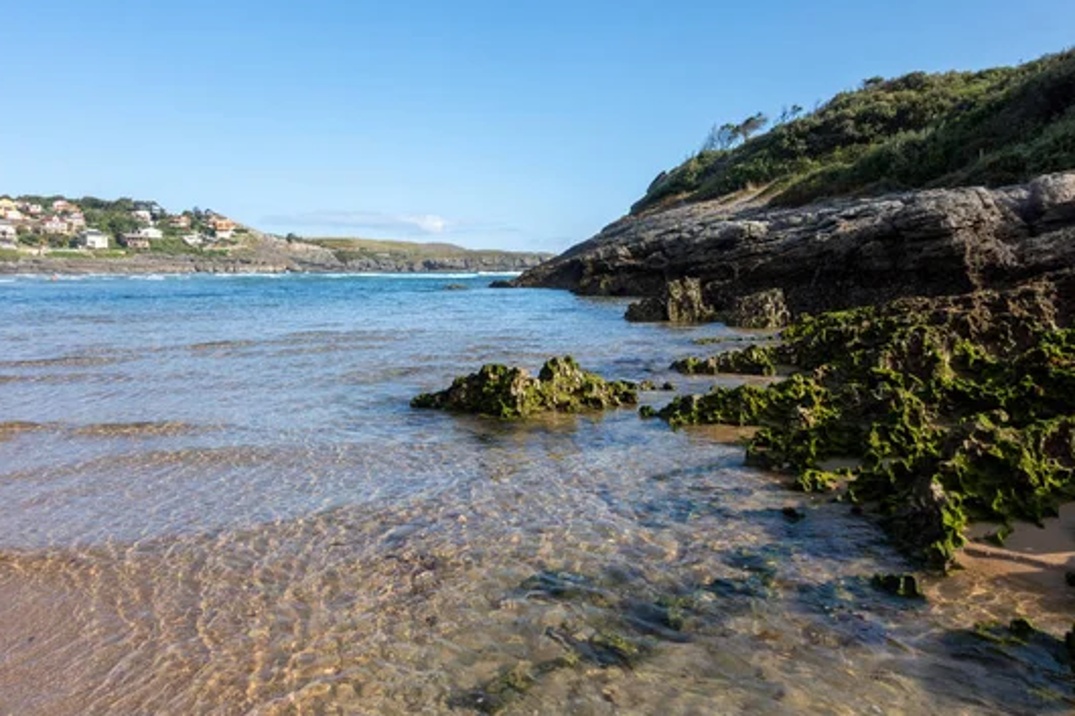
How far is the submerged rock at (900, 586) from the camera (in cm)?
455.9
